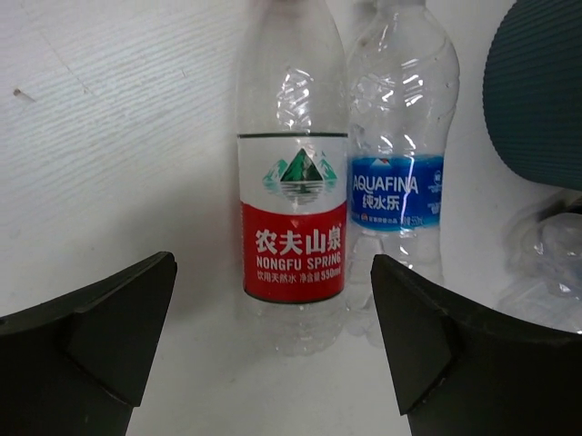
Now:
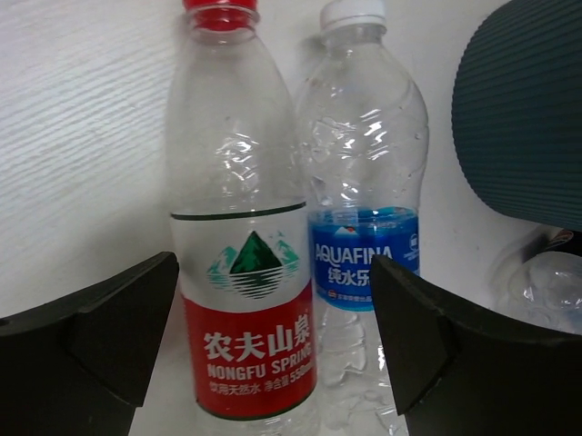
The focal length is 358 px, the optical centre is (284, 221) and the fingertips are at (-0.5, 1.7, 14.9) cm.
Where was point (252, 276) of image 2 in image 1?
[298, 185]
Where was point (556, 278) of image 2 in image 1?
[567, 233]
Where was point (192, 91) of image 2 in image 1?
[261, 38]
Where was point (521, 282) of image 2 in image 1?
[533, 237]
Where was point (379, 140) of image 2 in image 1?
[415, 86]
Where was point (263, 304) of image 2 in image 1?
[304, 210]
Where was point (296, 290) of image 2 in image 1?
[333, 204]
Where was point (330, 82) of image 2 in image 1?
[377, 39]
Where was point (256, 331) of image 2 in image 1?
[297, 231]
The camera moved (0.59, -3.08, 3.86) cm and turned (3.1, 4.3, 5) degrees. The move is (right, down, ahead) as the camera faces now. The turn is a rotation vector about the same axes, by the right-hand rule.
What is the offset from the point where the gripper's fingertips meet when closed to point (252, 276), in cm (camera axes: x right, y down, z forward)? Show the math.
In image 1: (298, 185)
Lens distortion: small
With the camera's turn undone = (298, 185) rotated by (-3.1, -4.3, -5) degrees = (269, 205)
Parallax in y = 205 - 276 = -71 px
Pixels from centre = 205 - 221 = -16 px
Depth = (focal length × move down - pixels from centre × move ahead) / parallax = (358 × (-3.08) - (-16) × 3.86) / (-71) = (-1102.64 - (-61.76)) / (-71) = -1040.88 / (-71) = 14.7 cm
Right of the camera = (x - centre x) × depth / focal length = (252 - 284) × 14.7 / 358 = -1.3 cm
Down from the camera = (y - centre y) × depth / focal length = (276 - 221) × 14.7 / 358 = 2.3 cm
Offset = (right, down, depth) - fingertips = (-1.3, 2.3, 14.7) - (-0.5, 1.7, 14.9) = (-0.8, 0.6, -0.2) cm
Between the fingers? yes
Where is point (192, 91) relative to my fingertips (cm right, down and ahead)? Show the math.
In image 1: (261, 38)
Lens distortion: small
With the camera's turn undone = (261, 38) rotated by (-3.1, -4.3, -5) degrees = (220, 64)
Parallax in x = 220 - 192 = 28 px
Pixels from centre = 220 - 284 = -64 px
Depth = (focal length × move right - pixels from centre × move ahead) / parallax = (358 × 0.59 - (-64) × 3.86) / 28 = (211.22 - (-247.04)) / 28 = 458.26 / 28 = 16.4 cm
Right of the camera = (x - centre x) × depth / focal length = (192 - 284) × 16.4 / 358 = -4.2 cm
Down from the camera = (y - centre y) × depth / focal length = (91 - 221) × 16.4 / 358 = -6.0 cm
Offset = (right, down, depth) - fingertips = (-4.2, -6.0, 16.4) - (-0.5, 1.7, 14.9) = (-3.7, -7.7, 1.5) cm
Between the fingers? no
